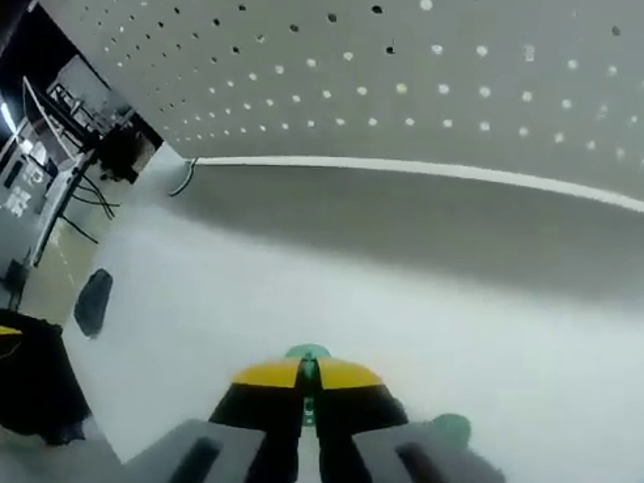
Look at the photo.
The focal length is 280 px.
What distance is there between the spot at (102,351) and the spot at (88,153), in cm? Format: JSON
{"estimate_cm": 45.4}
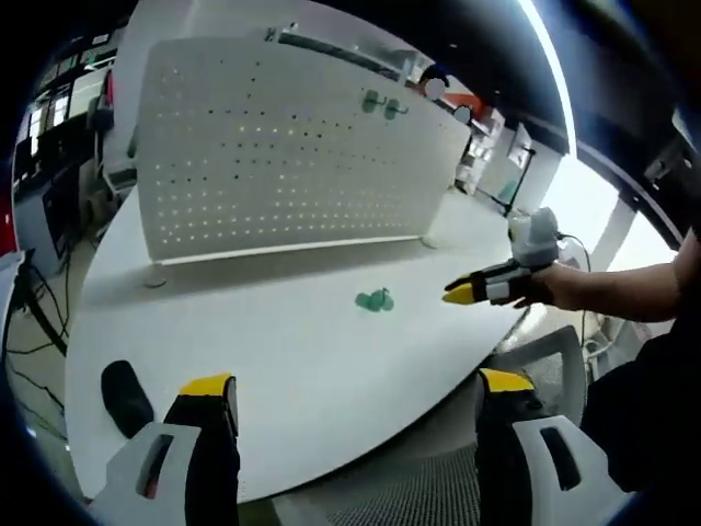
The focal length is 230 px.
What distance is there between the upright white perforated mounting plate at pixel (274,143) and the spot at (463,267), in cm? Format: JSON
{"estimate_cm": 57.9}
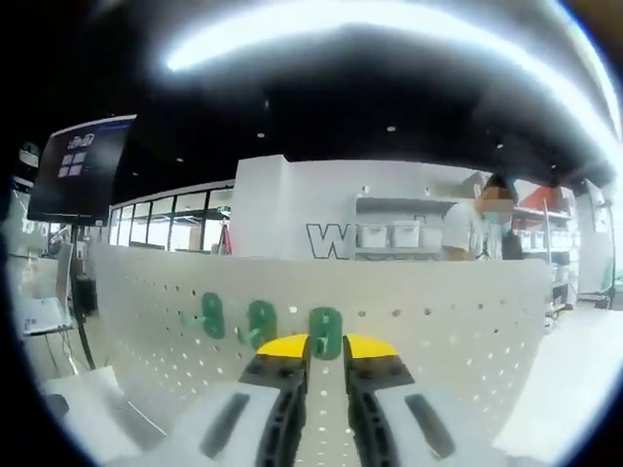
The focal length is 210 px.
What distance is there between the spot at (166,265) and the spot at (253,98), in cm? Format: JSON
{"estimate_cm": 232.2}
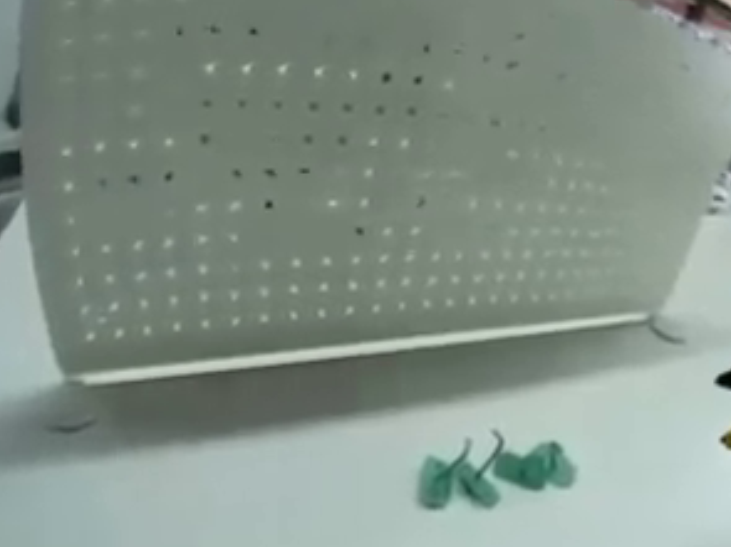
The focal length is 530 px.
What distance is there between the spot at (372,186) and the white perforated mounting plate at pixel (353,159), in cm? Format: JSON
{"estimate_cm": 3.0}
